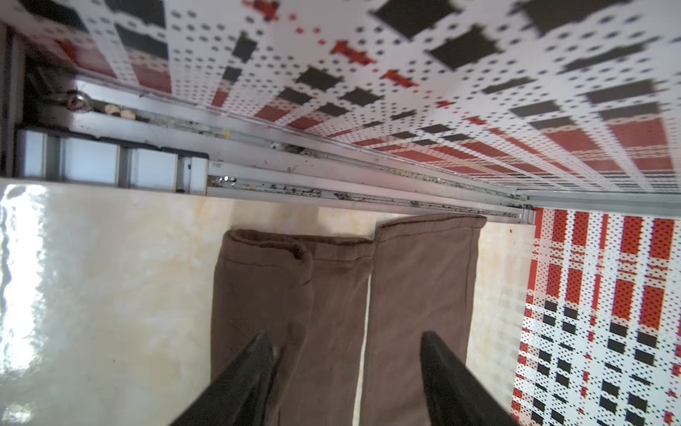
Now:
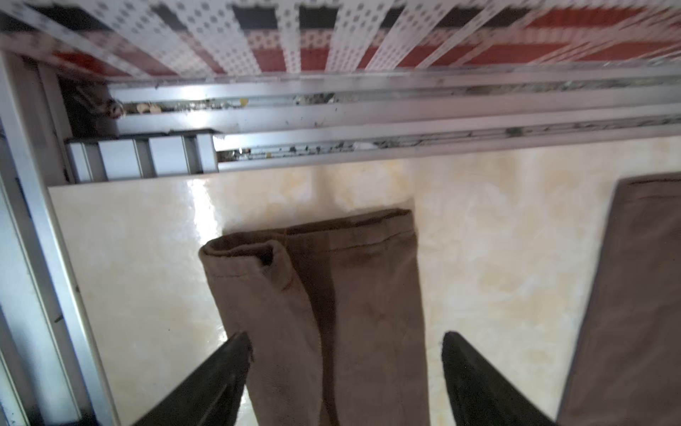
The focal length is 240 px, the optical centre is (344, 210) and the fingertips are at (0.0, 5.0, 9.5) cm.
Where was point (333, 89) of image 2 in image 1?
[303, 144]
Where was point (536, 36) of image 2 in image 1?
[432, 153]
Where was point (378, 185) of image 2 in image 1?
[341, 227]
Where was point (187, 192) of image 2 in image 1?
[181, 211]
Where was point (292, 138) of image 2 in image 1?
[274, 177]
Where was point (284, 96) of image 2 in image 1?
[263, 138]
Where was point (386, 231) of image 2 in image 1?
[358, 253]
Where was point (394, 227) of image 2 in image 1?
[363, 251]
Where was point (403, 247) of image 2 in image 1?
[364, 268]
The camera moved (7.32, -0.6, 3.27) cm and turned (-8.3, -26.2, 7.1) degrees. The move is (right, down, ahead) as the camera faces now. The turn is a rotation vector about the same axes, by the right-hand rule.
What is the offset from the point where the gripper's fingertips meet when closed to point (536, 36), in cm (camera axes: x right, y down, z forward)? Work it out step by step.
In image 1: (432, 153)
Lens distortion: small
Corrected for the turn = (432, 153) rotated by (8.3, 26.2, -7.1) degrees = (592, 61)
Shift in x = 592 − 536 = 56 px
Pixels from centre = 592 − 344 = 248 px
Depth = (focal length × move right − pixels from centre × move ahead) / shift = (240 × 7.32 − 248 × 3.27) / 56 = (1756.8 − 810.96) / 56 = 945.84 / 56 = 16.9 cm
Right of the camera ≈ 13.6 cm
Down from the camera ≈ -11.5 cm
Offset = (right, down, depth) − fingertips = (13.6, -11.5, 16.9) − (0.0, 5.0, 9.5) = (13.6, -16.5, 7.4) cm
Between the fingers? no
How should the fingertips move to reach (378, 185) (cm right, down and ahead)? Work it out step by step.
In image 1: (341, 227)
Lens distortion: small
Corrected for the turn = (341, 227) rotated by (8.3, 26.2, -7.1) degrees = (458, 184)
Shift in x = 458 − 378 = 80 px
Pixels from centre = 458 − 344 = 114 px
Depth = (focal length × move right − pixels from centre × move ahead) / shift = (240 × 7.32 − 114 × 3.27) / 80 = (1756.8 − 372.78) / 80 = 1384.02 / 80 = 17.3 cm
Right of the camera = (x − centre x) × depth / focal length = (378 − 344) × 17.3 / 240 = 2.5 cm
Down from the camera = (y − centre y) × depth / focal length = (185 − 210) × 17.3 / 240 = -1.8 cm
Offset = (right, down, depth) − fingertips = (2.5, -1.8, 17.3) − (0.0, 5.0, 9.5) = (2.5, -6.8, 7.8) cm
Between the fingers? no
